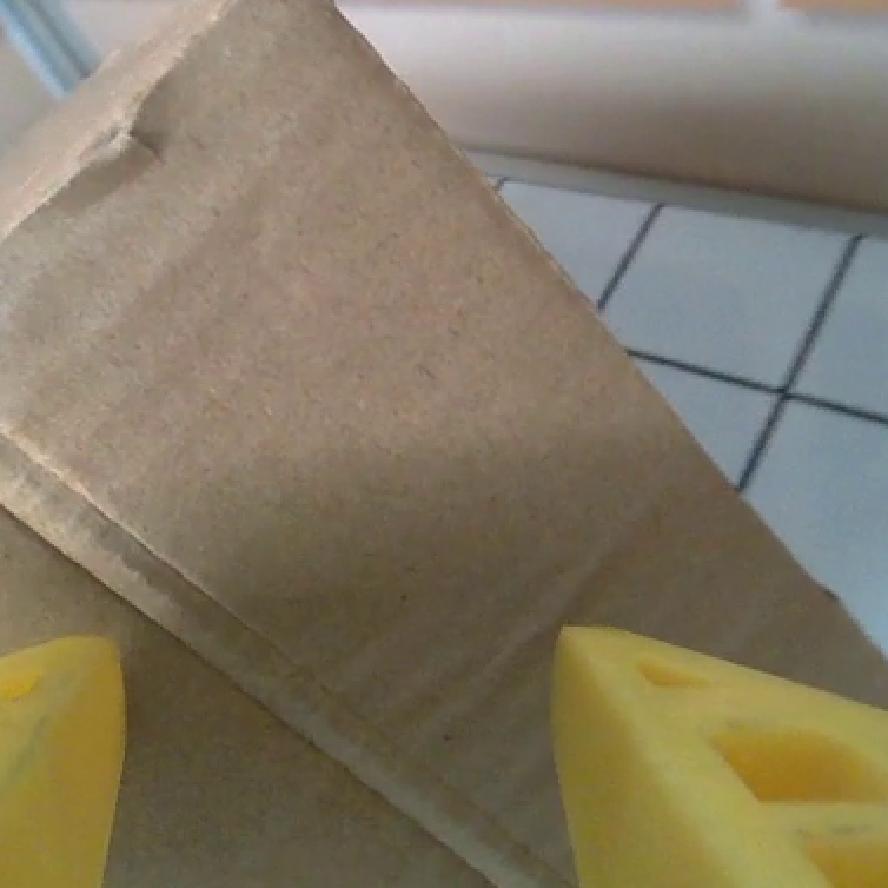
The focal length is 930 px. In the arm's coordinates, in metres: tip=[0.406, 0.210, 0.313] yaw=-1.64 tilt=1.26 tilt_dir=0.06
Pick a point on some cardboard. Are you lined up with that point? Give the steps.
Cardboard: pixel (328, 446)
Going straight down, the gripper lands at: (357, 703)
Error right in the picture ~ 0.006 m (as if seen from straight overhead; perspective puts the point's pixel left of the landing spot)
Error up in the picture ~ 0.017 m
Picture right, in the arm's axes = (cos(yaw), sin(yaw)) = (cos(-1.64), sin(-1.64)) = (-0.069, -0.998)
Picture up, in the arm's axes = (-sin(yaw), cos(yaw)) = (0.998, -0.069)
Move = error right * picture right + error up * picture up = 0.006 * (-0.069, -0.998) + 0.017 * (0.998, -0.069) = (0.017, -0.007) m
Goal = tip + move = (0.406, 0.210) + (0.017, -0.007) = (0.423, 0.203) m
Distance to move = sqrt(0.017**2 + (-0.007)**2) = 0.018 m
Lined up (within 0.02 m)? 0.018 < 0.02, so yes
